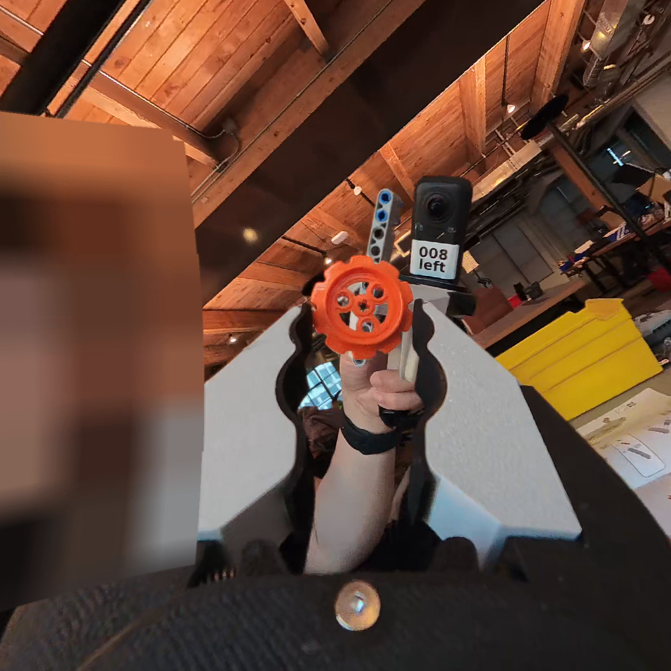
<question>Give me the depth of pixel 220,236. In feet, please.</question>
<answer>11.8 feet</answer>
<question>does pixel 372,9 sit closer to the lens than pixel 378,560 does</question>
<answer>no</answer>
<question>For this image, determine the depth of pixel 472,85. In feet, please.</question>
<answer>14.4 feet</answer>
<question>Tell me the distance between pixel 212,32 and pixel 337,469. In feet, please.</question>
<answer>10.7 feet</answer>
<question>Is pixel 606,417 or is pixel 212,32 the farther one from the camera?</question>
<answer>pixel 212,32</answer>
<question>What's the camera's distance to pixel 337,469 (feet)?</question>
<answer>1.3 feet</answer>
